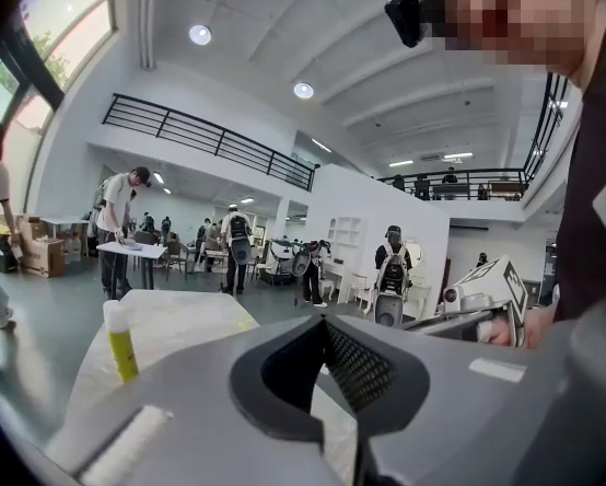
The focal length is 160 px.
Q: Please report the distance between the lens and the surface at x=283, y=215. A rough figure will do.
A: Roughly 475 cm
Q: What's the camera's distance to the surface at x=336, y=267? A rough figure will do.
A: Roughly 362 cm
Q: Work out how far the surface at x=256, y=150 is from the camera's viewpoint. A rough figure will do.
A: Roughly 402 cm
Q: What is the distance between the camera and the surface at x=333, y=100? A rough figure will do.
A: Roughly 427 cm
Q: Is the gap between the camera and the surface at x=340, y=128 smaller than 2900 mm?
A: No
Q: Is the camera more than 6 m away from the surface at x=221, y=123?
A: No
